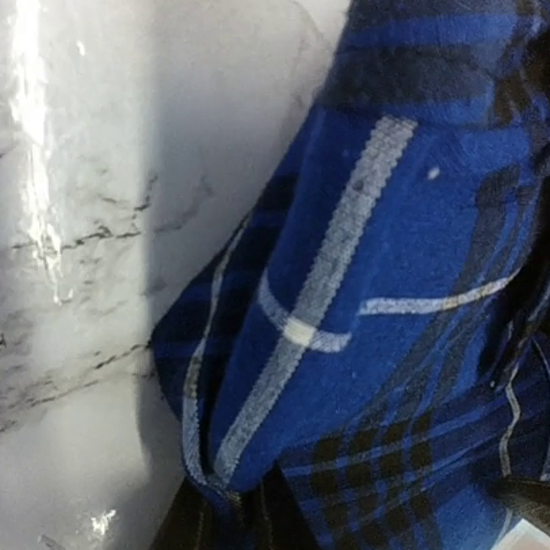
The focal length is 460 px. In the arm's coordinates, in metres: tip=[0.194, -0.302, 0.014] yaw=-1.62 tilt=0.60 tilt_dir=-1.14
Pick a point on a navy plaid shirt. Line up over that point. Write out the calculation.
Navy plaid shirt: at (426, 351)
Going straight down, the gripper lands at: (219, 459)
Offset right in the picture ≈ 0.030 m
Offset up in the picture ≈ 0.032 m
Picture right, in the arm's axes = (cos(yaw), sin(yaw)) = (cos(-1.62), sin(-1.62)) = (-0.049, -0.999)
Picture up, in the arm's axes = (-sin(yaw), cos(yaw)) = (0.999, -0.049)
Move = offset right × picture right + offset up × picture up = 0.030 × (-0.049, -0.999) + 0.032 × (0.999, -0.049) = (0.030, -0.032) m
New position = tip + move = (0.194, -0.302) + (0.030, -0.032) = (0.224, -0.334) m
Distance to move = √(0.030² + (-0.032)²) = 0.044 m
Lined up before moving (within 0.02 m)? 0.044 ≥ 0.02, so no
